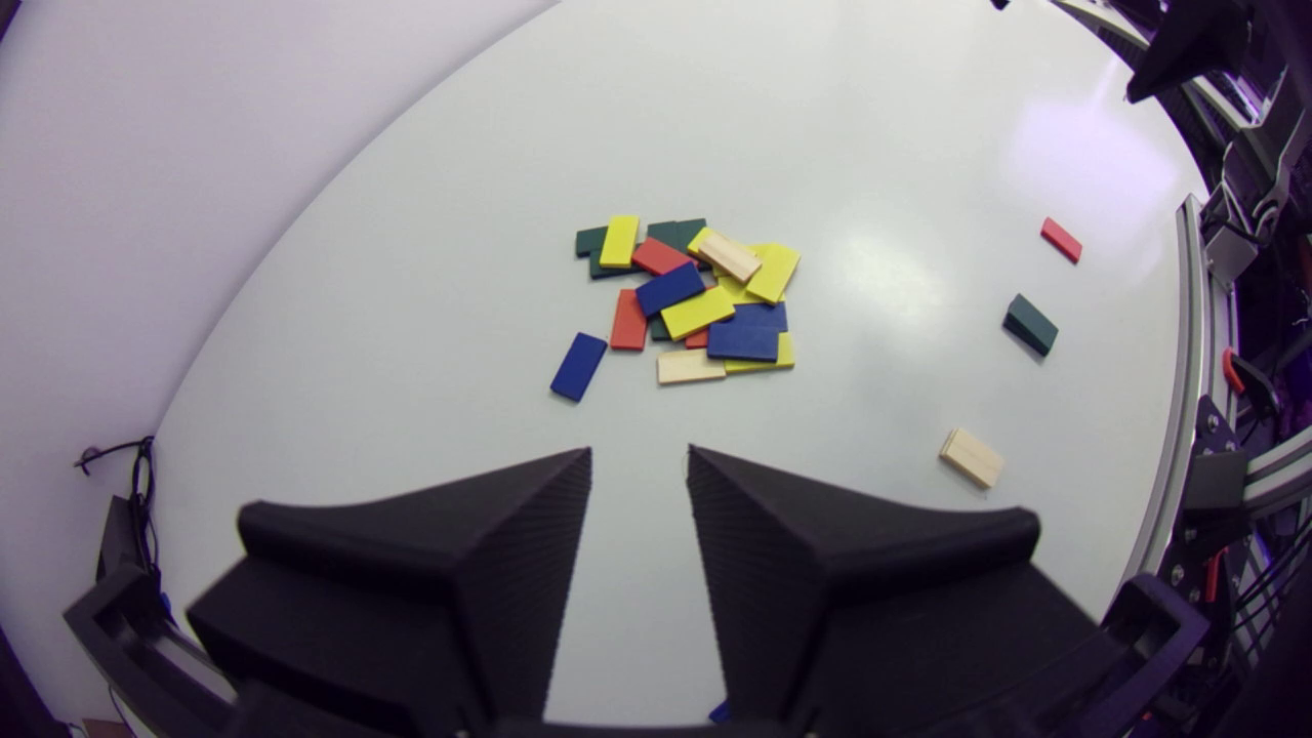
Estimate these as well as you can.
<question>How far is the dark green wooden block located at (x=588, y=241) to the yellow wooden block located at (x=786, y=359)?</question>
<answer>approx. 16.4 cm</answer>
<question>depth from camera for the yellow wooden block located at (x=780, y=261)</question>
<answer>approx. 28.8 cm</answer>
